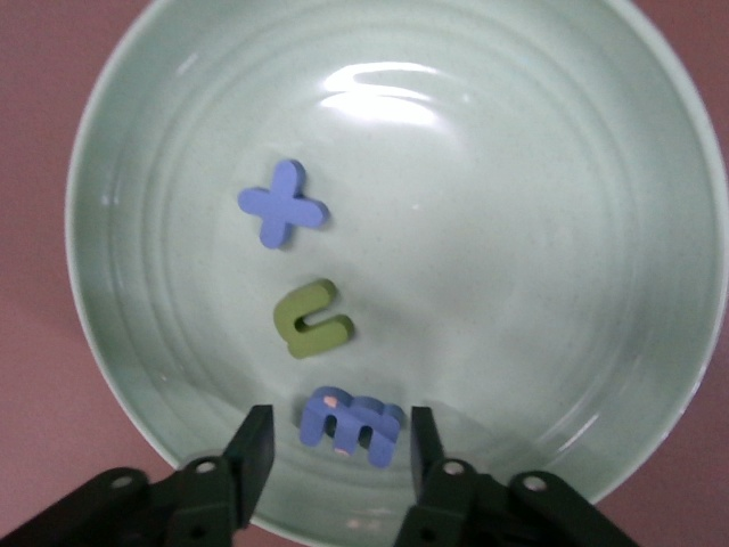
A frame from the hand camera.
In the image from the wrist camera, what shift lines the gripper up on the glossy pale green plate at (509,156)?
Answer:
right: 5.5 cm, then up: 10.2 cm
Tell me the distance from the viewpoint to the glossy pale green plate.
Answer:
approximately 13.8 cm
